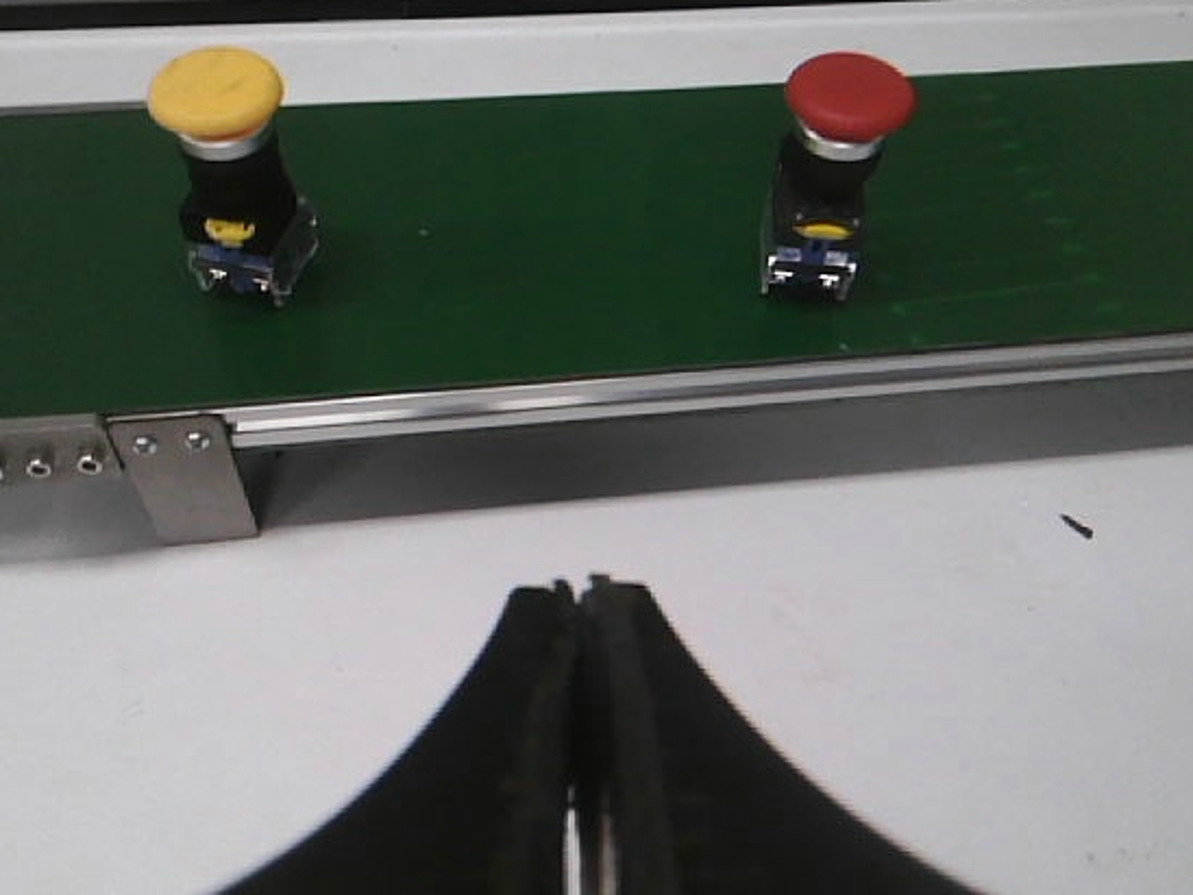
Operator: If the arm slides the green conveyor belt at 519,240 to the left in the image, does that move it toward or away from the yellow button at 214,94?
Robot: toward
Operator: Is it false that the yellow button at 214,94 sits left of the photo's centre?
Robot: no
